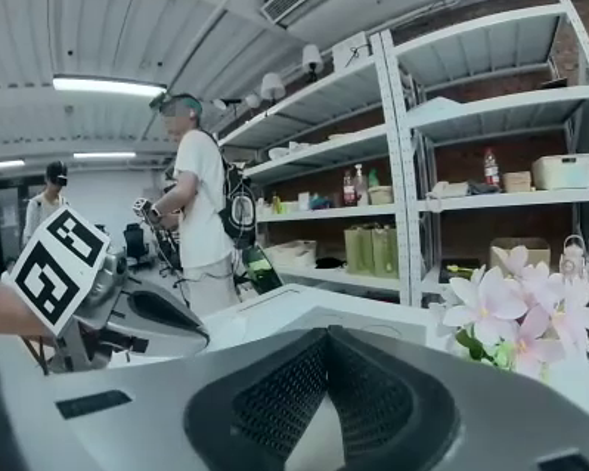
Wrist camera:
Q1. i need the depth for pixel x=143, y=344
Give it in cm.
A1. 18.2 cm.

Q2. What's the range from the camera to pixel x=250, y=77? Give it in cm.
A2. 259.8 cm.

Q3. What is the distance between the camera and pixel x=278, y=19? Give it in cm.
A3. 133.8 cm.

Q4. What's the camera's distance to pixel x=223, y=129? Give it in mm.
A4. 3459 mm.

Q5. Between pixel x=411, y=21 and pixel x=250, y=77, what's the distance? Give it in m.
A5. 2.127 m.

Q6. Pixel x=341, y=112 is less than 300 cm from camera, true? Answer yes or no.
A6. Yes.

